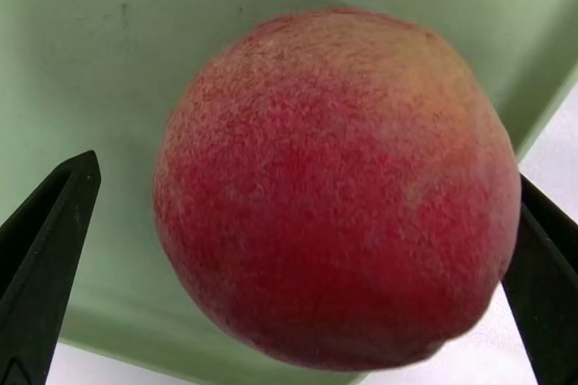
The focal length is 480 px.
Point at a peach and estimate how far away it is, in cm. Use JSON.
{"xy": [332, 189], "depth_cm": 7.1}
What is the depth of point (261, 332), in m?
0.082
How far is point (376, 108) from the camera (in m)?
0.073
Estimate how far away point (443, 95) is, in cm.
7.6
